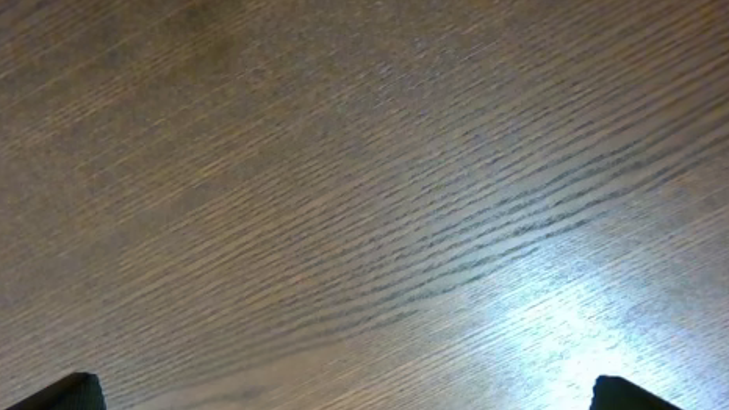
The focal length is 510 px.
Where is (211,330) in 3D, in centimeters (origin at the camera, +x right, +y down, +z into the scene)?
(-6.4, 5.3, 21.0)

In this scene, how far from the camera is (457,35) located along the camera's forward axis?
0.19 meters

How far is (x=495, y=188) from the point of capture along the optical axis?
208mm

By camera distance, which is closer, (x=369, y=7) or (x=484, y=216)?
(x=369, y=7)

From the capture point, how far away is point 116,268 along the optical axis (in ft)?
0.65

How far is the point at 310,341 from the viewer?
0.712ft

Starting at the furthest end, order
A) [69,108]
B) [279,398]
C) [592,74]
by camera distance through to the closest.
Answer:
[279,398]
[592,74]
[69,108]

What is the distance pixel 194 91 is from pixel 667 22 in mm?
180

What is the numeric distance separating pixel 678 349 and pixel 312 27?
8.67 inches

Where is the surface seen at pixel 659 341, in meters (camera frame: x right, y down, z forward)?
(0.137, 0.064, 0.240)

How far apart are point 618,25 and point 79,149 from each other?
20.8 centimetres

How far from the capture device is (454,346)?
0.743ft

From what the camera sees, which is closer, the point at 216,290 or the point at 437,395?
the point at 216,290

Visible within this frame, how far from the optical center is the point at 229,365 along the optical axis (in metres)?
0.21

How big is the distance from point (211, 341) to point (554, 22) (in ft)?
0.61

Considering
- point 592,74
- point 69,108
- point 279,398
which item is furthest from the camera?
point 279,398

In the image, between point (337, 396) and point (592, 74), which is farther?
point (337, 396)

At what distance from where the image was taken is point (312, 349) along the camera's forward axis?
21.8 centimetres

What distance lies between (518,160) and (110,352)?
0.611 feet

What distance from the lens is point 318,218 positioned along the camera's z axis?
0.20 metres

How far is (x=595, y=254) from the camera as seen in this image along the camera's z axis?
222 millimetres

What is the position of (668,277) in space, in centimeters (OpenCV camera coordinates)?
(13.5, 3.3, 23.0)
